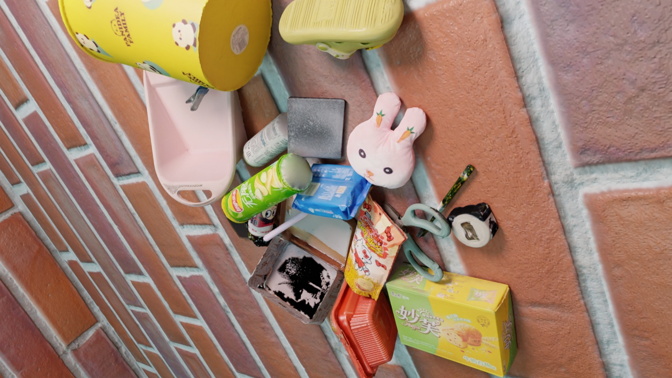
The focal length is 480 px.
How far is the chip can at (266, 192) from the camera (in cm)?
89.7
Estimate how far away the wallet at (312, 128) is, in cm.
82.6
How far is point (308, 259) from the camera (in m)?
0.958
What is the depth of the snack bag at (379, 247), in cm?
88.9
